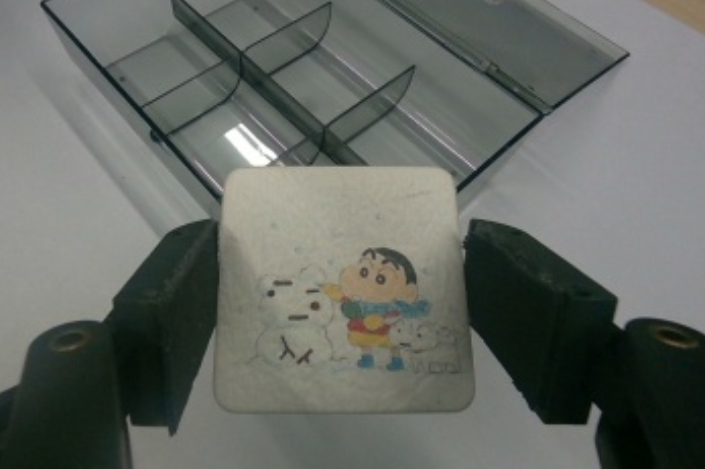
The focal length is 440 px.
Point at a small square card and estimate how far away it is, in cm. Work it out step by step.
Position in the image: (342, 333)
Opposite edges: (220, 289), (464, 289)
Span in pixels = 464 - 220 = 244 px
Real span: about 5.1 cm
Depth = focal length * real span / span in pixels = 440 * 5.1 / 244 = 9.2 cm
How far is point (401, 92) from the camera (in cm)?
22.1
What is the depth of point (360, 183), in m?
0.10
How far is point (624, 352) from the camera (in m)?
0.06
